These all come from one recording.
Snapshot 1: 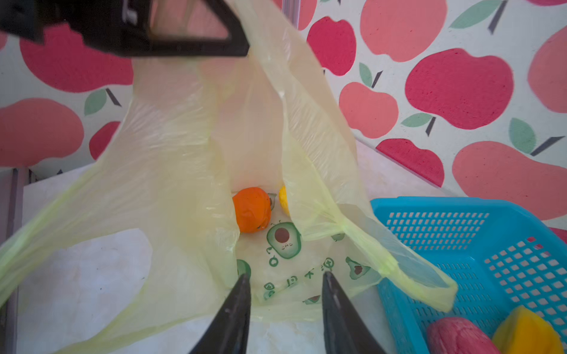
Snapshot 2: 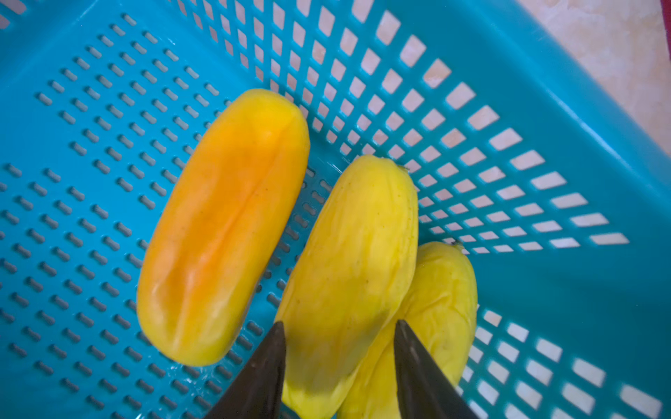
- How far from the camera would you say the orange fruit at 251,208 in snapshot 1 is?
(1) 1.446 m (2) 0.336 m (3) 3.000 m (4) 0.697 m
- 2
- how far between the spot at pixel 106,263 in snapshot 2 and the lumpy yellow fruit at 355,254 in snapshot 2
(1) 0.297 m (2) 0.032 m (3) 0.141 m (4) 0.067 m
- 3
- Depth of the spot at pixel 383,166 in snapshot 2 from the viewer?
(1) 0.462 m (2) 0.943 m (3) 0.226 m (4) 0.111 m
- 4
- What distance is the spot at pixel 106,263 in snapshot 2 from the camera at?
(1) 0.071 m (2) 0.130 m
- 2
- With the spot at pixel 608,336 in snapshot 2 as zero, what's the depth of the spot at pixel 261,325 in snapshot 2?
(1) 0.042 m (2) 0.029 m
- 1
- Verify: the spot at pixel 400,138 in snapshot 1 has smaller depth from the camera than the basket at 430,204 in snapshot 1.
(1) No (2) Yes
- 1
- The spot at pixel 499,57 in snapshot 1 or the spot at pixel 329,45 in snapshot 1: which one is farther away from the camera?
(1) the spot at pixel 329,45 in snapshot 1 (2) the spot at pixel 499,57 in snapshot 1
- 1
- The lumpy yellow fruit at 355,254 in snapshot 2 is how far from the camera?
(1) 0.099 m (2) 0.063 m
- 1
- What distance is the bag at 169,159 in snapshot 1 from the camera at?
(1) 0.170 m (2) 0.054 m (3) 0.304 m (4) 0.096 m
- 1
